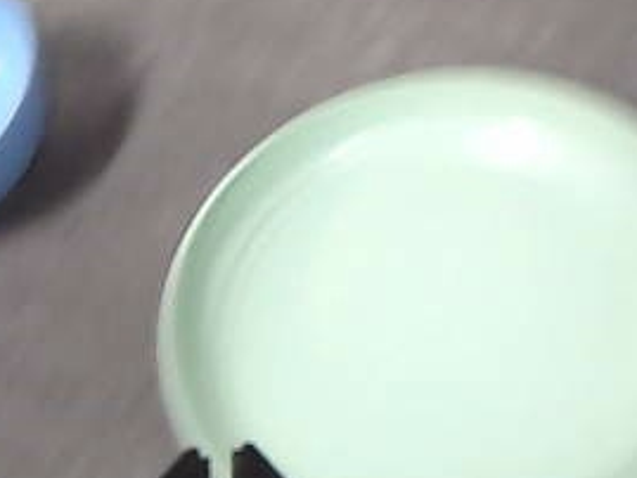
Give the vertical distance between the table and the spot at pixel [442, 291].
It's 0 mm up.
